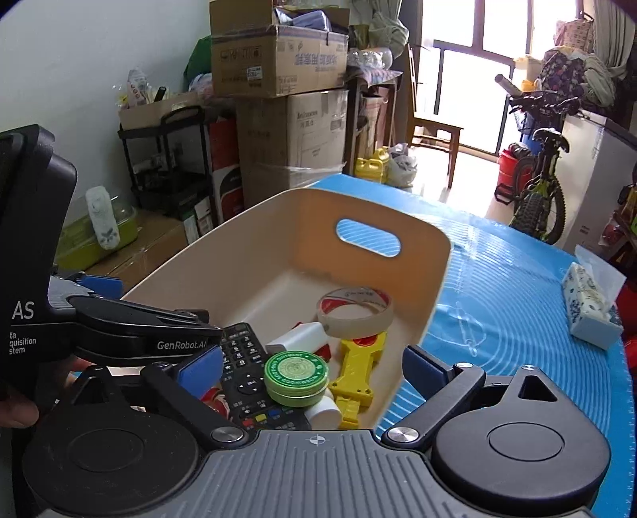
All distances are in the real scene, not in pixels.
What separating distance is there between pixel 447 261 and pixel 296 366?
0.154m

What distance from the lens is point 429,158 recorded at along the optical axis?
2130 millimetres

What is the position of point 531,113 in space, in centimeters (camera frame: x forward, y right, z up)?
(92.2, 95.7, 74.9)

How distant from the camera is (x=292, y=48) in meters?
0.676

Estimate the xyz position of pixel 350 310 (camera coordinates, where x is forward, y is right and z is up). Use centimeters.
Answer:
(34.0, 3.7, -3.5)

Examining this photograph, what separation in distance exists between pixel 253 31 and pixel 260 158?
460 millimetres

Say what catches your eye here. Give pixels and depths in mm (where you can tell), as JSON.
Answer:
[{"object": "tape roll", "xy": [354, 310]}, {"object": "black remote", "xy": [243, 358], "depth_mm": 254}, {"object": "bicycle", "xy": [538, 191]}, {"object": "cream bin", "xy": [259, 247], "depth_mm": 325}, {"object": "tissue pack", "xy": [589, 310]}, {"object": "white charger", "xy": [299, 336], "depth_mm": 252}]

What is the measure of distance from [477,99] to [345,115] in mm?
2128

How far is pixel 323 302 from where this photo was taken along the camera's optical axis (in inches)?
12.94

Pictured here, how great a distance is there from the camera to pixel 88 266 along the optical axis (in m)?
0.719

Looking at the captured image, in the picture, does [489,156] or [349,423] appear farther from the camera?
[489,156]

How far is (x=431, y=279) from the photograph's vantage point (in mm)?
285

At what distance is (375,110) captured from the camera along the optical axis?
1413 millimetres

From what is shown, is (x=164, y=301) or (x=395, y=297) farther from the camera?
(x=395, y=297)

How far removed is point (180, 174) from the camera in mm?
1029

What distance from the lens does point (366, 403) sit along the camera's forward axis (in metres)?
0.240

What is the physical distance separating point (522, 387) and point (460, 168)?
253.3cm

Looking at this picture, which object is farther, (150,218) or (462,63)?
(462,63)
